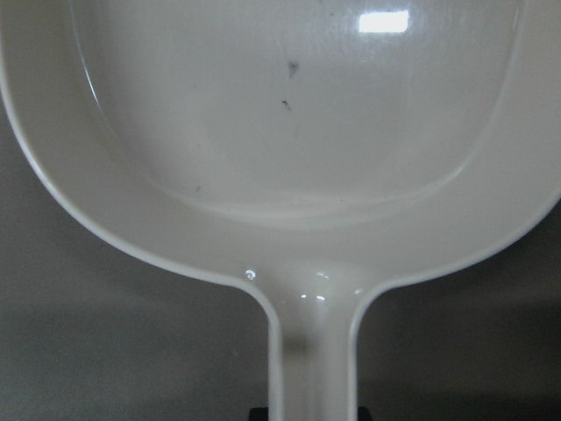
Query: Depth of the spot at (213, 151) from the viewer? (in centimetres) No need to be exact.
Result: 19 cm
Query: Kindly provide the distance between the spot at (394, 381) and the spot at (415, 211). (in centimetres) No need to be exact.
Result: 10 cm
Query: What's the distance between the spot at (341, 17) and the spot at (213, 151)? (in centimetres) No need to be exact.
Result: 8 cm
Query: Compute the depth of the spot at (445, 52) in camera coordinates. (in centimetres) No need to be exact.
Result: 19 cm
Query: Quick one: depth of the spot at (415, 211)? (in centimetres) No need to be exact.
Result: 18 cm
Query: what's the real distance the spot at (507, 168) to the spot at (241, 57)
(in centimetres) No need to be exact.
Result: 13 cm
